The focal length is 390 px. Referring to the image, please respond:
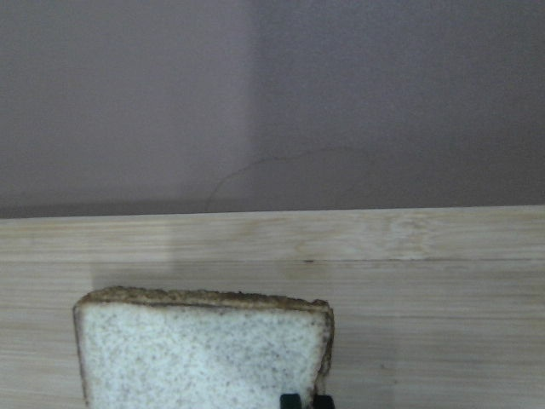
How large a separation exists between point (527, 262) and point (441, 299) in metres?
0.034

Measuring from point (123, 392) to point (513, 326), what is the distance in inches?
5.98

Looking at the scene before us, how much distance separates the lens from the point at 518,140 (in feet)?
0.519

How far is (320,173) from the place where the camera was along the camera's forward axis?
0.175m

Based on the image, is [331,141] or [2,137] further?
[2,137]

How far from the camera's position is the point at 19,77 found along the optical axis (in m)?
0.199

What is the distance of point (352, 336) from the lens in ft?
0.534

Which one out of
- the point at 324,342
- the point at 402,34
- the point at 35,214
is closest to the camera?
the point at 324,342

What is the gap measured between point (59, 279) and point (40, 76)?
0.333ft

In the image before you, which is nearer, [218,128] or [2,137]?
[218,128]

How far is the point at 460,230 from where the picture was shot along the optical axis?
5.98 inches

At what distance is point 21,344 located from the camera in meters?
0.197

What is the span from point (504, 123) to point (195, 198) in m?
0.137

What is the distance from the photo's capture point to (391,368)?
0.161 meters

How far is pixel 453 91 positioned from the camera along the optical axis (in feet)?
0.528

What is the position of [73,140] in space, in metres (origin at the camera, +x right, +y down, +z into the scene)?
(-0.100, -0.032, 0.197)

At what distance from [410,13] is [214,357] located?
6.15 inches

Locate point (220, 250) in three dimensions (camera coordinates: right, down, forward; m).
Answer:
(-0.023, 0.021, 0.171)

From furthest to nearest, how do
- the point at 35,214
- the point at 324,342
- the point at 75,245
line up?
the point at 35,214 → the point at 75,245 → the point at 324,342

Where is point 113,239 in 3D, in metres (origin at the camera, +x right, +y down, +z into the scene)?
(-0.073, 0.017, 0.181)

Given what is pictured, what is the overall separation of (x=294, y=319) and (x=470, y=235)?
0.246ft

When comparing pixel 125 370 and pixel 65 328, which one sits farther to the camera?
pixel 65 328

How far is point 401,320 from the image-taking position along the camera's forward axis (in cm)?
15.8
